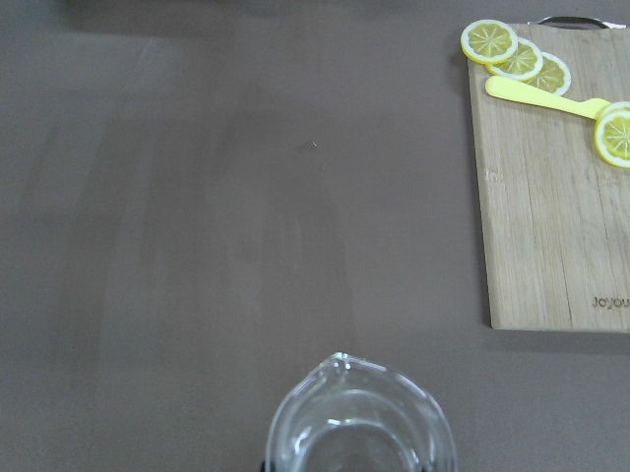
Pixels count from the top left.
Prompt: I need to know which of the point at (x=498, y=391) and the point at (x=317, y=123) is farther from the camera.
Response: point at (x=317, y=123)

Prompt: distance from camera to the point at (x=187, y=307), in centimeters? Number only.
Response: 40.9

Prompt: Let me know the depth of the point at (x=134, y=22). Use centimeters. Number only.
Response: 50.7

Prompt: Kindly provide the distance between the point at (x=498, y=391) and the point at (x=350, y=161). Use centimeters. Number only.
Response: 25.0

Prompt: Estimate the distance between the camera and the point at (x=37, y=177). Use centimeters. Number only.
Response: 44.6

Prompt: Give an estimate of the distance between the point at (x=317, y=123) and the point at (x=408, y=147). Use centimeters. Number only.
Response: 9.6

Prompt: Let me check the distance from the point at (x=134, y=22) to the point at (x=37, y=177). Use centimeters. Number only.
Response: 20.4

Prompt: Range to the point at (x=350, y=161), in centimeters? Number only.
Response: 45.7

